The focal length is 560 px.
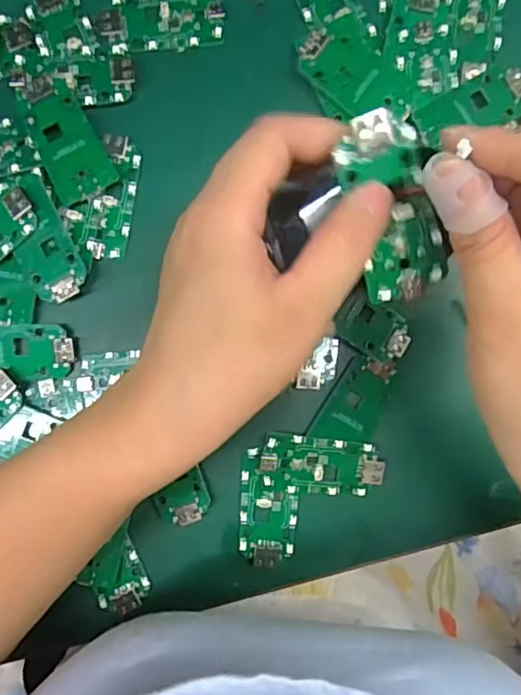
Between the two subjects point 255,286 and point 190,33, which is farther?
point 190,33

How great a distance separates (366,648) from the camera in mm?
210

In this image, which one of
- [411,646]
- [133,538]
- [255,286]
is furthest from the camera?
[133,538]

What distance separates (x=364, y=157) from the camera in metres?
0.196

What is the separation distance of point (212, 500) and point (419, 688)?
0.450 ft

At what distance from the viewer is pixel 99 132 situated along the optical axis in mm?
293

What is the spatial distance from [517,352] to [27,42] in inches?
11.21

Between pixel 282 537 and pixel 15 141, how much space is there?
0.252 m

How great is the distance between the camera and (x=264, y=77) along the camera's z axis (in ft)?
1.005

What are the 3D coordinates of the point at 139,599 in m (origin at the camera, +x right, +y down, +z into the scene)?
(-0.065, 0.135, 0.290)

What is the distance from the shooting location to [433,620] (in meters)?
0.334

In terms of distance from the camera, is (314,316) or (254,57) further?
(254,57)

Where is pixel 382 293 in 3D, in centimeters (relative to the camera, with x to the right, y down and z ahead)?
(4.5, -2.0, 20.8)

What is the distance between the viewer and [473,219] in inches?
7.10

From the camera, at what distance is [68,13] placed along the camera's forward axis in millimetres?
299

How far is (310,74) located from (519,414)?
0.206m

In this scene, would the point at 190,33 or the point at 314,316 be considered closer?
the point at 314,316

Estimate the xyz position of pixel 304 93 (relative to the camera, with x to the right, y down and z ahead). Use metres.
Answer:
(0.023, -0.136, 0.308)

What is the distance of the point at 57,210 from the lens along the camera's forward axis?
288 mm

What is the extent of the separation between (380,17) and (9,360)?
0.875 feet

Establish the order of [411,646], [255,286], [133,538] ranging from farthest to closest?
[133,538] > [411,646] > [255,286]

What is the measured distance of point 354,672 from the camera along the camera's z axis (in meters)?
0.195

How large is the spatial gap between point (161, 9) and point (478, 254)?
0.739ft
